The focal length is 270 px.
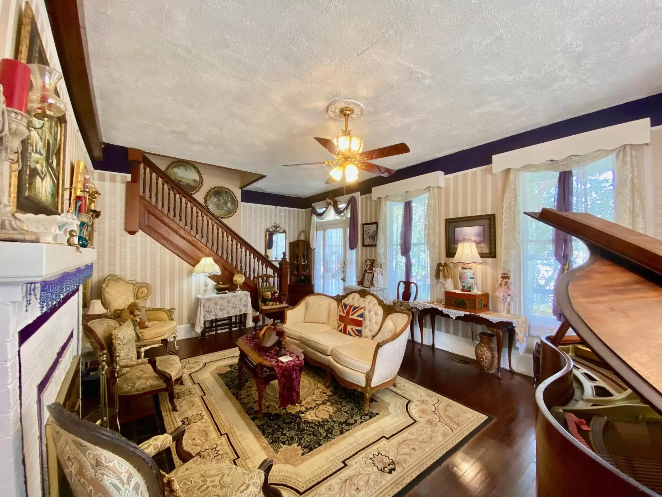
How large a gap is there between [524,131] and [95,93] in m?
4.82

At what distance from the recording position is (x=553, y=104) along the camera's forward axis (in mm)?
2807

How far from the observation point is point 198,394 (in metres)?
2.82

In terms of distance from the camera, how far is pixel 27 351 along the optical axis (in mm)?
1022

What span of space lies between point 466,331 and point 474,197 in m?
1.97

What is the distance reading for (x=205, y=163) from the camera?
15.6 feet

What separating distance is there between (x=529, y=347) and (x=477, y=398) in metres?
1.15

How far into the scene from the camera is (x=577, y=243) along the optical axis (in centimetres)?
301

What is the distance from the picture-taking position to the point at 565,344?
2.28 meters

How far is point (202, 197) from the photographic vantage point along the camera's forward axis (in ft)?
19.8

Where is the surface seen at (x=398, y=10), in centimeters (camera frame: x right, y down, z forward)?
(43, -150, 171)

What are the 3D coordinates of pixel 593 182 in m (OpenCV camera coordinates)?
(2.90, -0.73, 2.98)

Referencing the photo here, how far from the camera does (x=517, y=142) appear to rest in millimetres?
3508

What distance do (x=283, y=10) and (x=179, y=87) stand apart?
138 centimetres

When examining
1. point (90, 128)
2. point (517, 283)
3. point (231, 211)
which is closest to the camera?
point (90, 128)

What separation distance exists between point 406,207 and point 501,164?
1582 millimetres

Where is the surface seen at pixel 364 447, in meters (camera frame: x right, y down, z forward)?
(0.26, 1.55, 2.10)

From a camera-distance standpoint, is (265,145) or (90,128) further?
(265,145)

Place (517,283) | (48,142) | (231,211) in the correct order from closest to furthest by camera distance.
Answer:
(48,142)
(517,283)
(231,211)

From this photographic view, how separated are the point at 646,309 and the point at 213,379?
3.58 metres

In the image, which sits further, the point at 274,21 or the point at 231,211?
the point at 231,211

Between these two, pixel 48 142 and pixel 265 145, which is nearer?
pixel 48 142

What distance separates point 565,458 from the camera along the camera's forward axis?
0.79 meters
